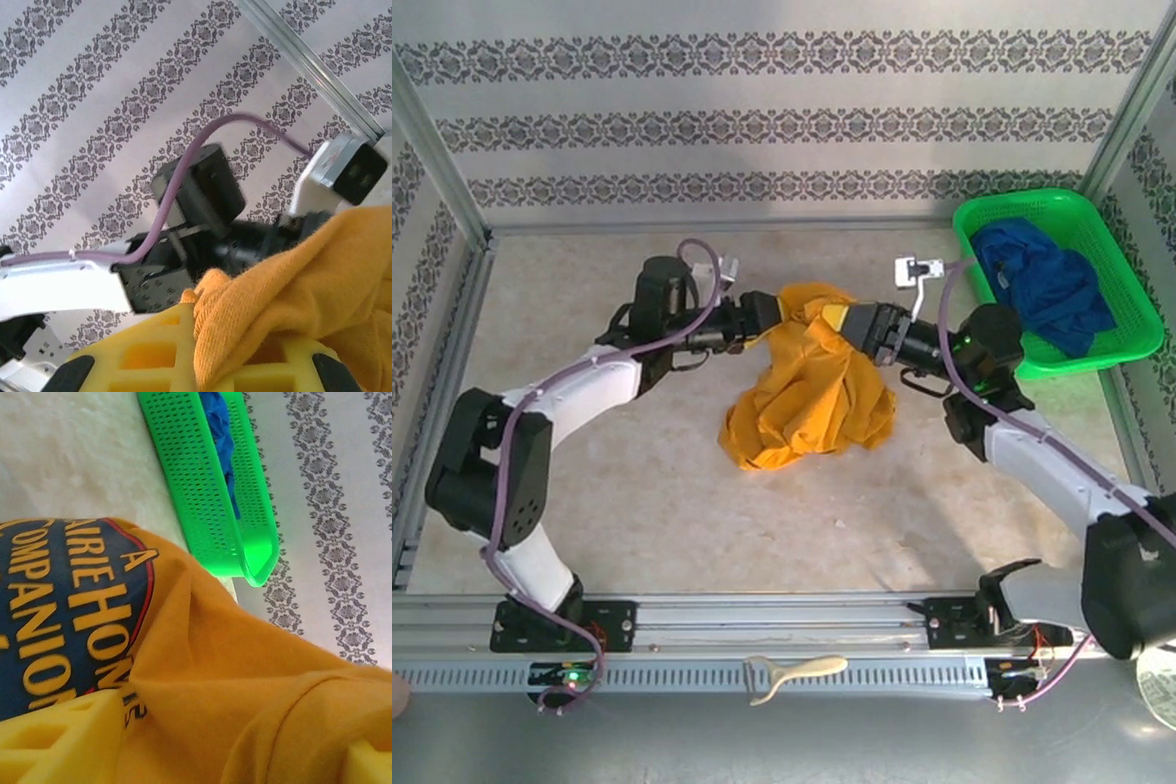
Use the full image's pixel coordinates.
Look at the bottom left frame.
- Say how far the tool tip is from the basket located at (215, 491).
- That's about 38.9 centimetres.
